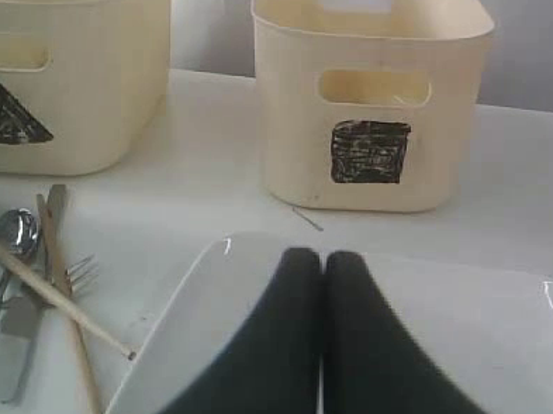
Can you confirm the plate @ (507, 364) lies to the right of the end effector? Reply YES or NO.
YES.
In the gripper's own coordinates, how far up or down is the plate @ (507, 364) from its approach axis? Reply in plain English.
Roughly 20.3cm down.
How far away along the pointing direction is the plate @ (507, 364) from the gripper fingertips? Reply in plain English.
I'd say 22.1cm.
